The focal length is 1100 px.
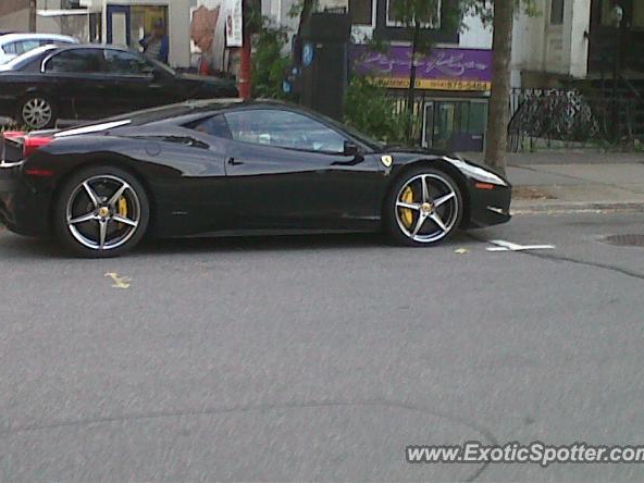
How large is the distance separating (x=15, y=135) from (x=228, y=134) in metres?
1.78

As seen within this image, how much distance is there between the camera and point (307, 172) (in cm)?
942

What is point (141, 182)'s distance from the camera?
901cm

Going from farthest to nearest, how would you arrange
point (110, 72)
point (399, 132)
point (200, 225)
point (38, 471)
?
point (110, 72) > point (399, 132) > point (200, 225) > point (38, 471)

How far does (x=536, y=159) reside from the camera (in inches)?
675

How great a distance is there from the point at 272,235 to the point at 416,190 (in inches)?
56.4

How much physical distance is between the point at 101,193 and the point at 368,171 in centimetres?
230

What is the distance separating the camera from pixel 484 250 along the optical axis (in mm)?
9814

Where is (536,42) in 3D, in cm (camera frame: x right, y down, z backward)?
(457, -423, -2344)

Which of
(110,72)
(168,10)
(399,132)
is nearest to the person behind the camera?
(399,132)

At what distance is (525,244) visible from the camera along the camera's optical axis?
10.2 meters

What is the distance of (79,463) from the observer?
4.60 metres

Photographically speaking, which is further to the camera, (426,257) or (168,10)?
(168,10)

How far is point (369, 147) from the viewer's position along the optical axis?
9.74 meters

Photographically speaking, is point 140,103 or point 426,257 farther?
point 140,103

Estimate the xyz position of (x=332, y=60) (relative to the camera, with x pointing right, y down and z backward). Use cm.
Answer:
(13, -220, -1339)

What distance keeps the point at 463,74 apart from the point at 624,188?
6904 millimetres

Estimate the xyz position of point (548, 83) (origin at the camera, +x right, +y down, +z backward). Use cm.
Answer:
(471, -329, -2286)

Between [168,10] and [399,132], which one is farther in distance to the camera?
[168,10]

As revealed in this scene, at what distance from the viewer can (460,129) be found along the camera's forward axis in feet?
64.1

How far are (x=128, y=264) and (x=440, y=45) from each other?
12.5 metres

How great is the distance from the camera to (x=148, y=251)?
9.43m

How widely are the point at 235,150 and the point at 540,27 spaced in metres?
15.5
